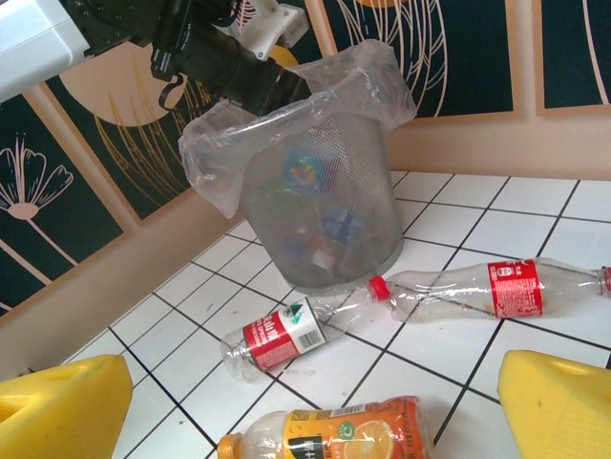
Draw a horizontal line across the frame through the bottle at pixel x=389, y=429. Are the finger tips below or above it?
above
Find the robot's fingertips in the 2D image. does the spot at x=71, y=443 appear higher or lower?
lower
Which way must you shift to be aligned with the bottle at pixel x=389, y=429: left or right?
right
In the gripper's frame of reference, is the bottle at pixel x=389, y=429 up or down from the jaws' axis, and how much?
down 21.2 cm
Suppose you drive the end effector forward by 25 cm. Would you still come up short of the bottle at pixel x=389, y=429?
nope
